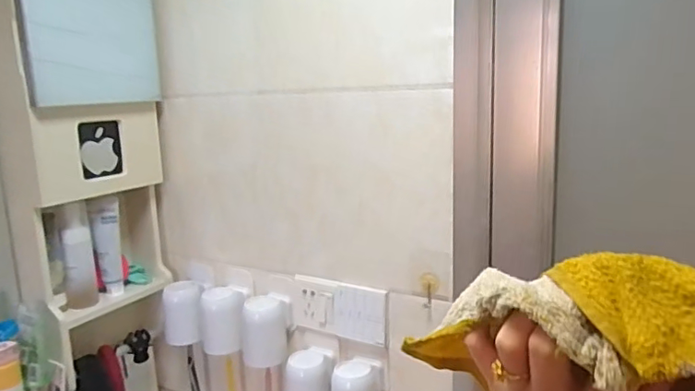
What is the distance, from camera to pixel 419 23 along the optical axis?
71.1 cm

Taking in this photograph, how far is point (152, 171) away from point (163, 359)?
39.1cm

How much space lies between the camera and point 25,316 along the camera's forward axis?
0.805 meters

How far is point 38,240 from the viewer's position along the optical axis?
84.0cm

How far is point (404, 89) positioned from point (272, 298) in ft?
1.372

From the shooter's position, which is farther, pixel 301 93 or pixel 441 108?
pixel 301 93

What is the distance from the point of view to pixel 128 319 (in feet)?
3.296

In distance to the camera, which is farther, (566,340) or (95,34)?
(95,34)

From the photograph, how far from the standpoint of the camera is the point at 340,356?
2.939 ft

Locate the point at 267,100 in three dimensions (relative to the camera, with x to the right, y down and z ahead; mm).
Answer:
(-131, -155, 889)

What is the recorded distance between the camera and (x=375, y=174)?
2.622ft

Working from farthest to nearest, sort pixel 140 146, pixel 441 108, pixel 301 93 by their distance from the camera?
1. pixel 140 146
2. pixel 301 93
3. pixel 441 108

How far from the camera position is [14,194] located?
82.2 centimetres

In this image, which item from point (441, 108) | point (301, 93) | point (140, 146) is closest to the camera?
point (441, 108)

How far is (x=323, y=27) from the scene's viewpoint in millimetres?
804

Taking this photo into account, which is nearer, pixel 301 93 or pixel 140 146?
pixel 301 93

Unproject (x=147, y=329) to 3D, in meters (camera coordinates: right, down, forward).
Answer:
(-0.387, 0.259, 1.047)

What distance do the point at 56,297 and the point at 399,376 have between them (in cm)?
55.7

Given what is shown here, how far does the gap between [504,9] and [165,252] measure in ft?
2.453

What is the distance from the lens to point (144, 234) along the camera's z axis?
41.00 inches

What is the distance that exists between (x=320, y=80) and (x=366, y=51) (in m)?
0.091

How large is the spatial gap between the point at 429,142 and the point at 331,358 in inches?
15.66

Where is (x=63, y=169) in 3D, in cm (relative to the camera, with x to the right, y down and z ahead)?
(-43.5, -4.0, 82.9)
